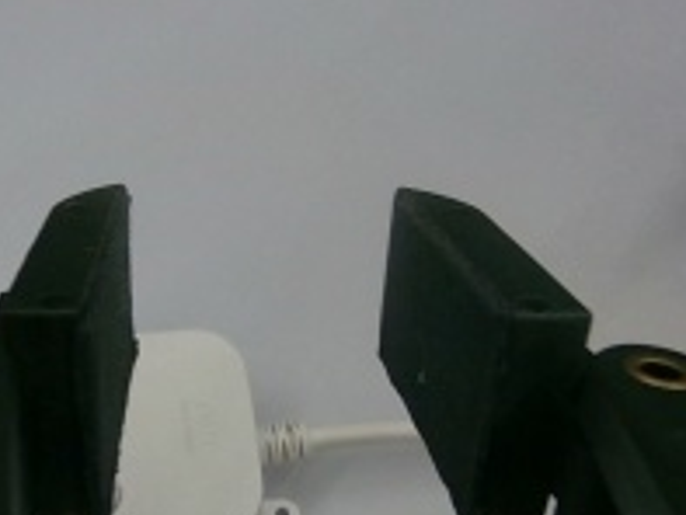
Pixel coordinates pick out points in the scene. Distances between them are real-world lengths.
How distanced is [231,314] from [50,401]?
19.2cm

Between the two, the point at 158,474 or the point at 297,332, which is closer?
the point at 158,474

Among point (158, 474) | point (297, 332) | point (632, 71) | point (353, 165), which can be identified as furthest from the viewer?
point (632, 71)

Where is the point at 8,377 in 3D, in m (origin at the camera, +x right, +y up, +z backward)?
(-0.034, -0.012, -0.072)

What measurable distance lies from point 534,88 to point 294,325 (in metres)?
0.176

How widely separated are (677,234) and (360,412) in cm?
15.3

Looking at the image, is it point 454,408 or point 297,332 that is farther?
point 297,332

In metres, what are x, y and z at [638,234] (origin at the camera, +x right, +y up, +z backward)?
(0.113, 0.008, -0.319)

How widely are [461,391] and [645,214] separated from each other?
26.1cm

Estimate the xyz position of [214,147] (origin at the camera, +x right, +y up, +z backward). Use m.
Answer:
(-0.056, 0.047, -0.322)

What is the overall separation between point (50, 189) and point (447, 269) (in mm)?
242

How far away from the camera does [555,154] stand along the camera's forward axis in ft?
1.125

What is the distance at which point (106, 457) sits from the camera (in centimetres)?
8.4

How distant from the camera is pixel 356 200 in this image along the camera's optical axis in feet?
1.026

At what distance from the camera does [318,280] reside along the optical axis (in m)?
0.284

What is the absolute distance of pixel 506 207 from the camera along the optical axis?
0.320 metres

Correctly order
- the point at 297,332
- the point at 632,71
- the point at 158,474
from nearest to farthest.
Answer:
the point at 158,474
the point at 297,332
the point at 632,71

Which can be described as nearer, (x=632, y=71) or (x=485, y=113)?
(x=485, y=113)

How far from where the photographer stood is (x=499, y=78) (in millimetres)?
373

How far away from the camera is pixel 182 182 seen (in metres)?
0.306

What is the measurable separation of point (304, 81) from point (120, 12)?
10.8cm

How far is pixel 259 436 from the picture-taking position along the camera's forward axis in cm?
21.8

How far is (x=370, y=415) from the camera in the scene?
0.252 metres
